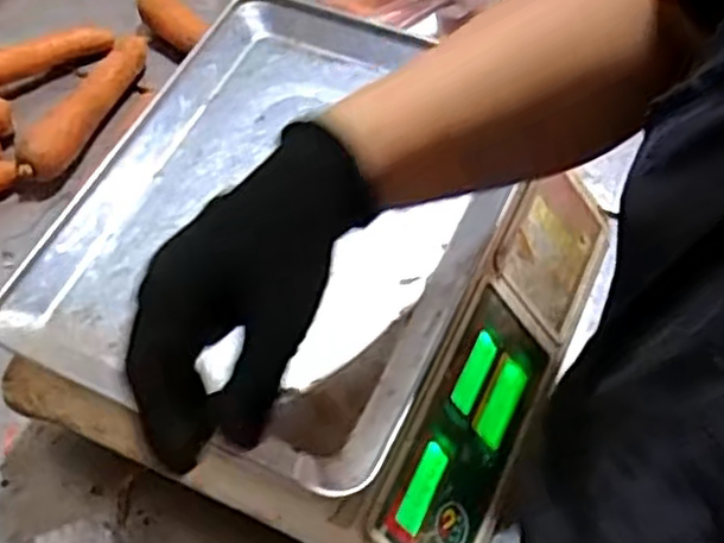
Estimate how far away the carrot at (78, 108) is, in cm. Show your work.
Edges: (147, 45), (21, 172)
Actual span ≈ 14.9 cm
Span in the image = √((147 - 21)² + (172 - 45)²) = 179 px
Focal length ≈ 840 px
Distance = focal length · actual span / span in the image = 840 · 14.9 / 179 = 69.9 cm
